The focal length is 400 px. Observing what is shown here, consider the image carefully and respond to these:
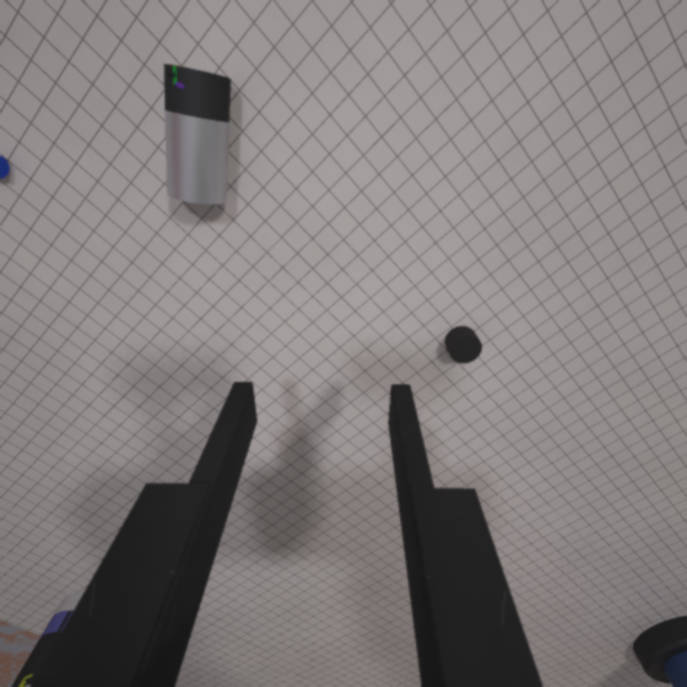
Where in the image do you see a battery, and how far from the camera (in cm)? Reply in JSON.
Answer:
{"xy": [196, 134], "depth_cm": 16.4}

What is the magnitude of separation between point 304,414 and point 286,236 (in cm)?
11.6

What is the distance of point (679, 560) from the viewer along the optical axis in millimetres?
338

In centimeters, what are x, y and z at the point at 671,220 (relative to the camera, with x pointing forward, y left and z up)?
(20.5, -16.7, 6.3)

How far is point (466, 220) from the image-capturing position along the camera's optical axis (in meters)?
0.205

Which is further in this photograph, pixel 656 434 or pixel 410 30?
pixel 656 434

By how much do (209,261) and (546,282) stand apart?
18.4 cm

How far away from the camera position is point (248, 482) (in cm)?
29.4

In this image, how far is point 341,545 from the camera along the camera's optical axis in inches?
12.93

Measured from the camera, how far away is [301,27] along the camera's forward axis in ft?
0.550

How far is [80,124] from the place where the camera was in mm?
184

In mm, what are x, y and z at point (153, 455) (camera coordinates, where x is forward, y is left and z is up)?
(281, 132, -78)

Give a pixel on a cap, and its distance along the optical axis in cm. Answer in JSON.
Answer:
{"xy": [463, 345], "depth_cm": 22.6}

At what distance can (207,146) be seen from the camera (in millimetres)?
168

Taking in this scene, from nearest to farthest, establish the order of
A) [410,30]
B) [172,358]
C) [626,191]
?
[410,30] → [626,191] → [172,358]

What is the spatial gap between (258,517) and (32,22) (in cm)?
31.0

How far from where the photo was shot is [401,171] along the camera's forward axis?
19.4 centimetres

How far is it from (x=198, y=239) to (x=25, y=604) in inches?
15.58

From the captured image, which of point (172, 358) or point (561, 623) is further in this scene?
point (561, 623)
